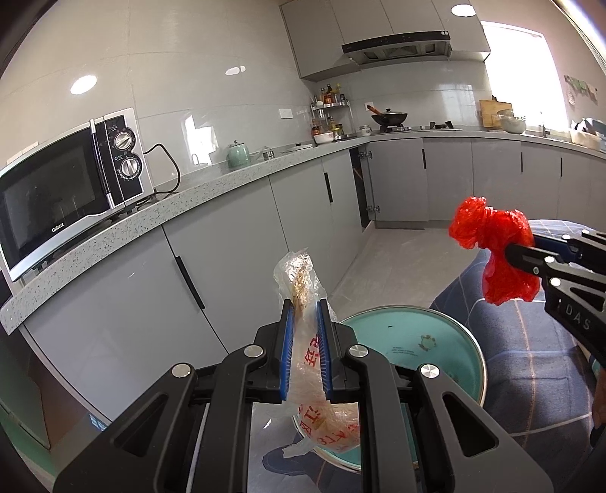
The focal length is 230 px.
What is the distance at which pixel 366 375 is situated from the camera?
0.204 feet

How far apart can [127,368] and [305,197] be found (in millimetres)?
835

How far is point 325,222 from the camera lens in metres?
1.09

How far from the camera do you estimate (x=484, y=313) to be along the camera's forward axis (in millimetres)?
222

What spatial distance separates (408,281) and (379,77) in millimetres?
1908

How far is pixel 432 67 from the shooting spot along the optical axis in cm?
143.1

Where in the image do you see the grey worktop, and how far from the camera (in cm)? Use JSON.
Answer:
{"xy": [212, 185], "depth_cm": 52.1}

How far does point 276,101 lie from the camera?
156.9cm

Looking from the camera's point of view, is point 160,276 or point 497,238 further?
point 160,276

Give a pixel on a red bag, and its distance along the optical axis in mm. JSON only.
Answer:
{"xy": [492, 242], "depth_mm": 142}

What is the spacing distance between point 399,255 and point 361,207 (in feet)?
1.81

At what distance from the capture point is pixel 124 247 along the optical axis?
36.1 cm

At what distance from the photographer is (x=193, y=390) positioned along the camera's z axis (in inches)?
2.26

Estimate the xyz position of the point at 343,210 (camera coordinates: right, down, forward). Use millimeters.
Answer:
(220, -215, 1267)

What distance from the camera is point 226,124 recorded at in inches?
47.84

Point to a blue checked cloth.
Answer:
(530, 360)

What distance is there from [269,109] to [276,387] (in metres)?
1.82

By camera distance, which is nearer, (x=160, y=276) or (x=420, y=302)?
(x=160, y=276)

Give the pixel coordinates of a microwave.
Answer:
(72, 181)

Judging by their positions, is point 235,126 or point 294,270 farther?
point 235,126

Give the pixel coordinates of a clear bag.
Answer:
(306, 322)

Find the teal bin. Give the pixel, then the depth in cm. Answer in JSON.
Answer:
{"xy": [447, 341], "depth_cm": 24.8}

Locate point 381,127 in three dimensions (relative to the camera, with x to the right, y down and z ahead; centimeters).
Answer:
(65.0, -101.6, 169.5)
